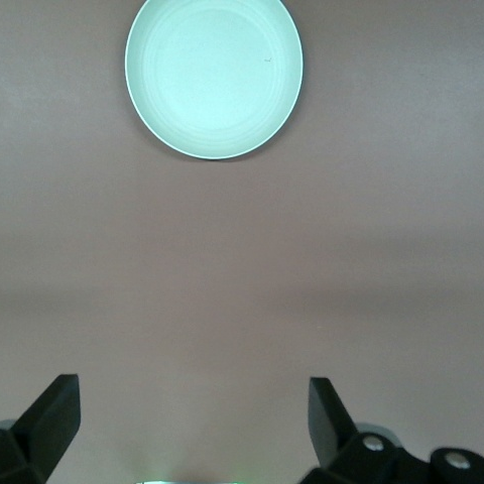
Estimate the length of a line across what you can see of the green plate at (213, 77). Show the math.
True size ~ 22.5 cm
Edge pixels: (126, 80), (301, 80)
Size in pixels = 301 - 126 = 175 px
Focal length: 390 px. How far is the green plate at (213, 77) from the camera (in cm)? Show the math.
Depth = focal length * true size / size in pixels = 390 * 22.5 / 175 = 50.1 cm
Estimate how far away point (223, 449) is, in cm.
62.8
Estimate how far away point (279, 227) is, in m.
0.55
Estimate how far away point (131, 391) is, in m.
0.61
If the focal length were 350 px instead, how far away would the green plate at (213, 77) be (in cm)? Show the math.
Depth = focal length * true size / size in pixels = 350 * 22.5 / 175 = 45.0 cm
